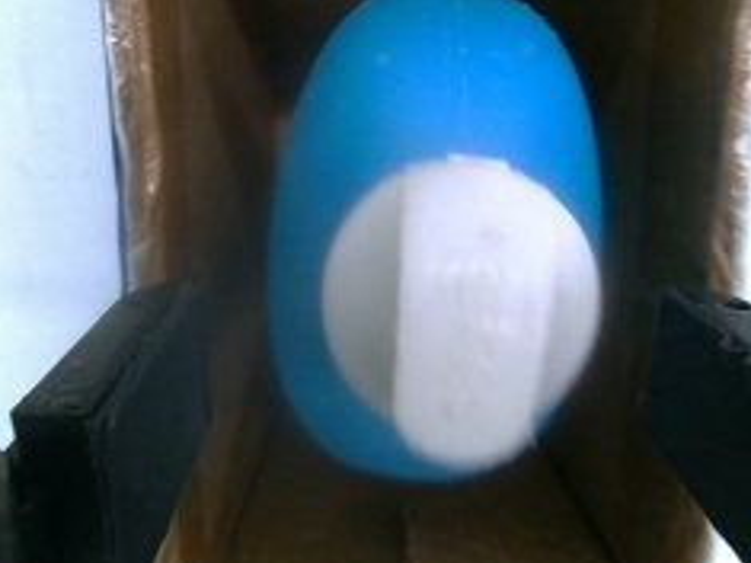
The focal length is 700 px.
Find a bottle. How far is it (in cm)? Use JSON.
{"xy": [436, 228], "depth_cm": 7.8}
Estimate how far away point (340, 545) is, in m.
0.144
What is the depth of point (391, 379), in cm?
7.2
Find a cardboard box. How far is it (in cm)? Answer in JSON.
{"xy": [528, 561], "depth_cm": 13.8}
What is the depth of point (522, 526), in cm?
14.8
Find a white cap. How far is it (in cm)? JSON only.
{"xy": [458, 289], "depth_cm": 7.7}
